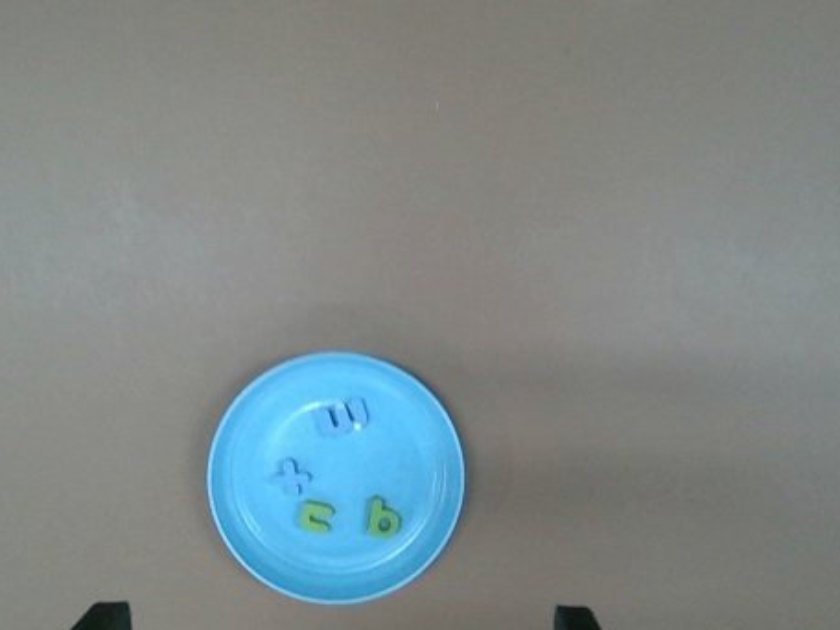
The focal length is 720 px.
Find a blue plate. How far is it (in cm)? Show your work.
Pixel: (338, 452)
Opposite edges: (209, 478), (463, 478)
Apparent size = 463 - 209 = 254 px
Real size ≈ 19.9 cm
Depth = focal length · real size / apparent size = 720 · 19.9 / 254 = 56.4 cm
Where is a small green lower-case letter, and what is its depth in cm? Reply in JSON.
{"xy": [384, 520], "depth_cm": 58.1}
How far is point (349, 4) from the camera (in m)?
0.549
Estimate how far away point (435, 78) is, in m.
0.557
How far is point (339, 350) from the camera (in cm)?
57.3
